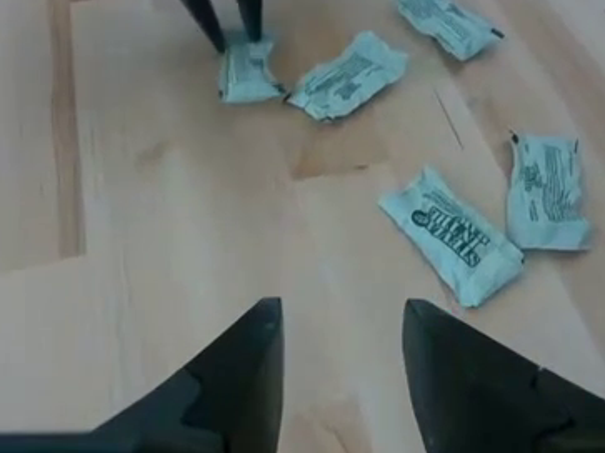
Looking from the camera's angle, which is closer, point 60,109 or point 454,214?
point 454,214

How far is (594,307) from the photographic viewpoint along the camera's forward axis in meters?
0.20

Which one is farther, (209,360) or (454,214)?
(454,214)

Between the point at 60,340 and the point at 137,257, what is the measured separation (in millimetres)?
41

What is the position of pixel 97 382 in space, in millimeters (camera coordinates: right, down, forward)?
(-72, 55, 188)

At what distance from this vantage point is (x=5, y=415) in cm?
18.2

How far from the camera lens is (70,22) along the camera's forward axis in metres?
0.28

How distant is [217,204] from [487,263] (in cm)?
11.0

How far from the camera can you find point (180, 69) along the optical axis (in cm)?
26.2

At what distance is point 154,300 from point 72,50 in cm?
14.6

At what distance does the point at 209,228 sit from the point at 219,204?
12mm

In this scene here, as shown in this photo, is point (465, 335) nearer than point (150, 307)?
Yes

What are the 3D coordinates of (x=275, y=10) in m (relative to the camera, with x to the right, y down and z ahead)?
(-0.014, -0.113, 0.283)

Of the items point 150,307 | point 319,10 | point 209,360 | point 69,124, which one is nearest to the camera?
point 209,360

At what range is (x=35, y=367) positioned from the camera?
191mm

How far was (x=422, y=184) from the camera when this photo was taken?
22.5 centimetres

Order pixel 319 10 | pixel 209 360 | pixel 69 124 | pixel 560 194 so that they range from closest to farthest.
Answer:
pixel 209 360 < pixel 560 194 < pixel 69 124 < pixel 319 10

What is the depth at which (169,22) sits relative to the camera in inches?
10.96

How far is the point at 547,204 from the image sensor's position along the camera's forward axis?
0.721 ft

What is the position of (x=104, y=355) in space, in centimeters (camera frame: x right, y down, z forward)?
(-7.2, 4.7, 19.3)

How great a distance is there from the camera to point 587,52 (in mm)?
268

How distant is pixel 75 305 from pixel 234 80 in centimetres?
12.1

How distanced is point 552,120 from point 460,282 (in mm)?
97
